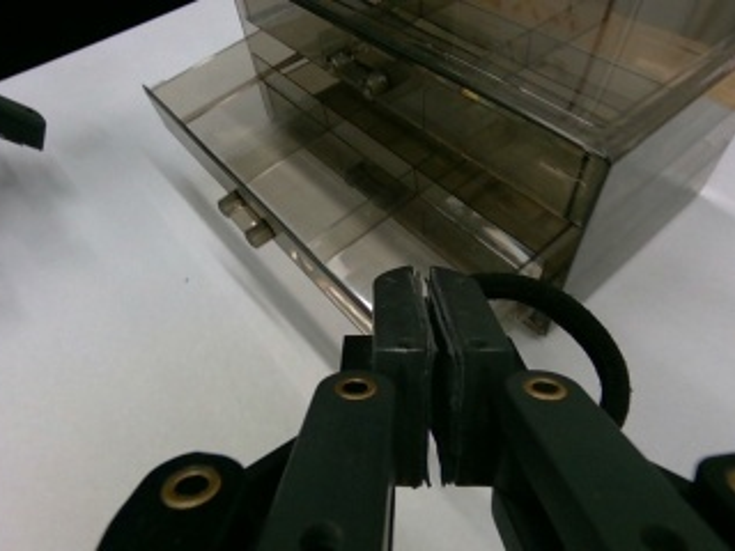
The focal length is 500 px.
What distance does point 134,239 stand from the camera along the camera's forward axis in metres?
0.29

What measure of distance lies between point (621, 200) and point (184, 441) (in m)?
0.20

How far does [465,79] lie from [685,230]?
6.41 inches

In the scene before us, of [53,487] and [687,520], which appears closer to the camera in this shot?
[687,520]

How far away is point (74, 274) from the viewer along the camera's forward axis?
0.924ft

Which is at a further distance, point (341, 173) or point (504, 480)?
point (341, 173)

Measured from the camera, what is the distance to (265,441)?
0.695 feet

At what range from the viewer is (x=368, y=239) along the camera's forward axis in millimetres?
274

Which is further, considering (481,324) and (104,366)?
(104,366)

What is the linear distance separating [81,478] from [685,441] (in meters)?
0.25

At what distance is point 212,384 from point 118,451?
0.05 m

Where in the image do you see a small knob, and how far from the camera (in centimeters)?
[249,223], 22.0 centimeters

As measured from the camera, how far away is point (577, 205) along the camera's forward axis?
163mm

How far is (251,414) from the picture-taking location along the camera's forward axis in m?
0.22

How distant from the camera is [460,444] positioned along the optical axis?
0.08 metres

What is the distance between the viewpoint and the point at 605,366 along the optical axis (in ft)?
0.32

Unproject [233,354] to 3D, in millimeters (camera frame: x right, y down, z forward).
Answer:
(-64, 38, 239)

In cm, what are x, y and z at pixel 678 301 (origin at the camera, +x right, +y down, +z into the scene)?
(14.7, 1.3, 23.2)
